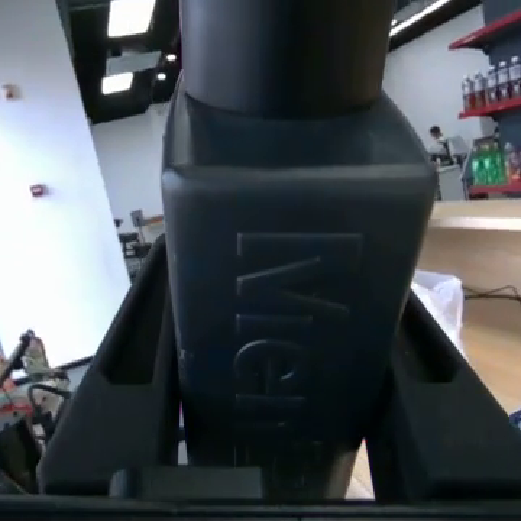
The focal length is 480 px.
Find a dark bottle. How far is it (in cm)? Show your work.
Pixel: (297, 165)
Endpoints: (168, 250), (418, 250)
Apparent size = 418 - 168 = 250 px
True size: about 3.2 cm
Distance from the camera = focal length * true size / apparent size = 480 * 3.2 / 250 = 6.1 cm
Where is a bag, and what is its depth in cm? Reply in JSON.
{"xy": [436, 287], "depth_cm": 64.3}
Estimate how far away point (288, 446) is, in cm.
8.5
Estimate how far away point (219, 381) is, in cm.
7.5
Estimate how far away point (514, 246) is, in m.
0.84
